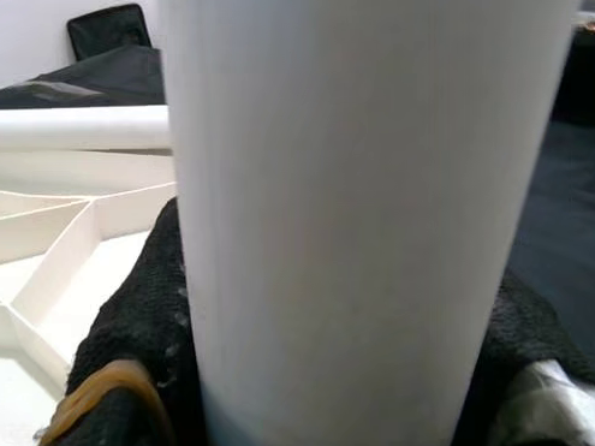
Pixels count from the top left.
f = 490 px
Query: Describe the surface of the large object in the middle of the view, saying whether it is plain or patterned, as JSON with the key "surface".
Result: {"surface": "plain"}
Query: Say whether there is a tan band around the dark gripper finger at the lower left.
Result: Yes, there is.
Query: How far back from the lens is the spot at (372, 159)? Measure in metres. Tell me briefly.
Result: Around 0.050 m.
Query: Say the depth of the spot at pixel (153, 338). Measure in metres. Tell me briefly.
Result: Around 0.056 m.
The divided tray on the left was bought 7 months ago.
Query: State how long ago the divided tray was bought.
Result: 7 months ago
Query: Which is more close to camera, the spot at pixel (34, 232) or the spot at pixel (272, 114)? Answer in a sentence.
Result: That would be the spot at pixel (272, 114).
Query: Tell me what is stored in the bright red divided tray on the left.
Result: The divided tray on the left is white, not red, and its visible compartments look empty.
